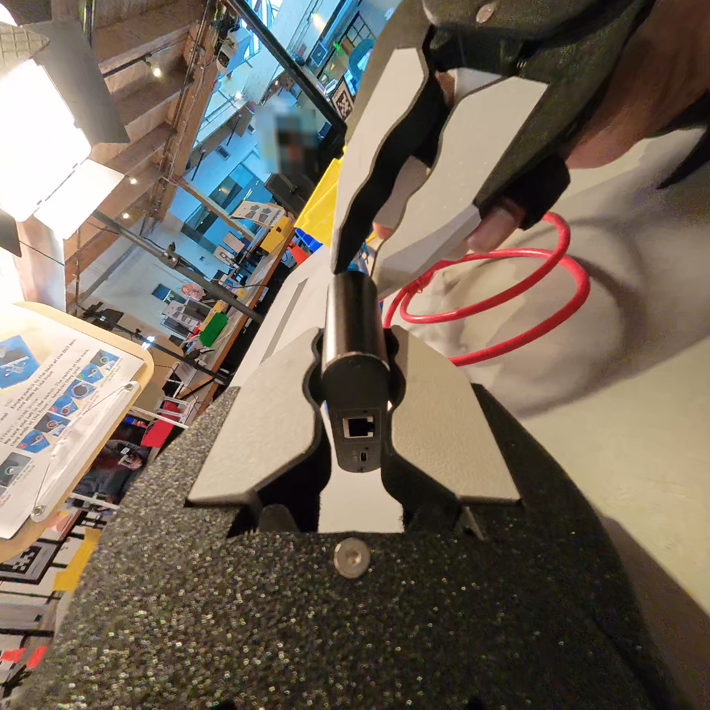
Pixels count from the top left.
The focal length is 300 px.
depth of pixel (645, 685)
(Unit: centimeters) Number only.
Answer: 4.0
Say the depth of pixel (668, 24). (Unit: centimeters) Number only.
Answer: 11.0
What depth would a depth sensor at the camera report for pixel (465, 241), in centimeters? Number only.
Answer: 14.0
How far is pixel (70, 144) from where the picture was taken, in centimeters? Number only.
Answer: 56.6
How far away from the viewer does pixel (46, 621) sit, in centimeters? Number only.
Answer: 396.3
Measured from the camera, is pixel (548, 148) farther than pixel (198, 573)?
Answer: yes
